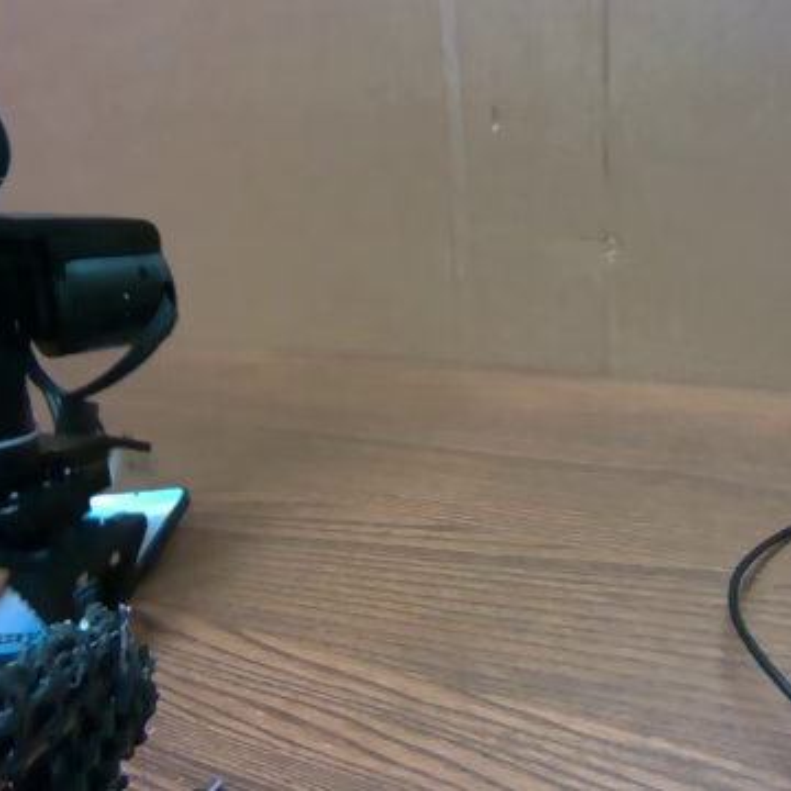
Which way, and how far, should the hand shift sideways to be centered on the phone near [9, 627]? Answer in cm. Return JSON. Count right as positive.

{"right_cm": -26.7}

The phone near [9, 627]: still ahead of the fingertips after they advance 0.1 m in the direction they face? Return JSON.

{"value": true}

